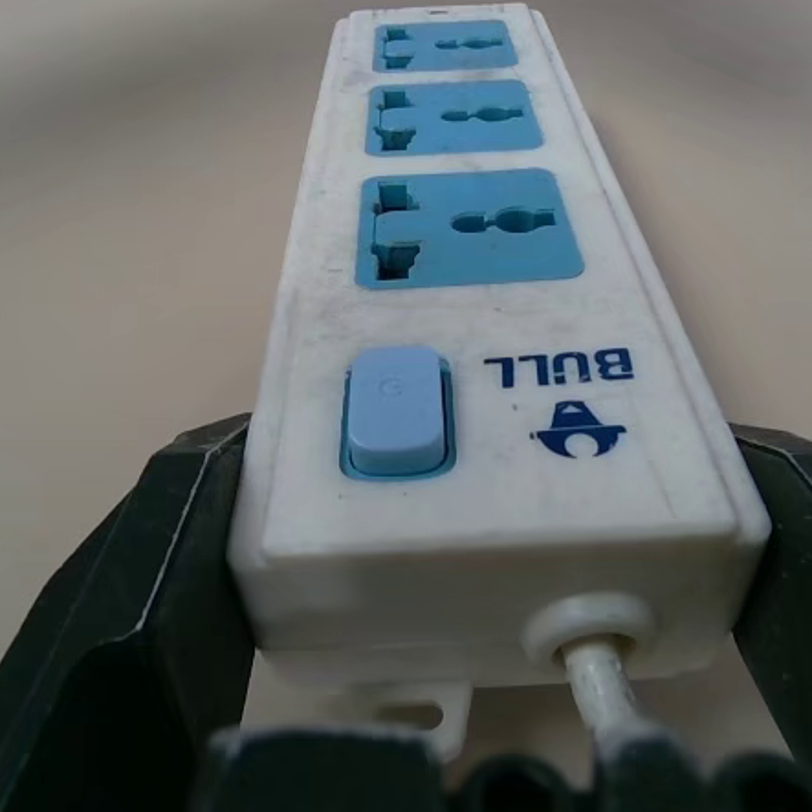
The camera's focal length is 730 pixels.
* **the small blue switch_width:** 1 cm
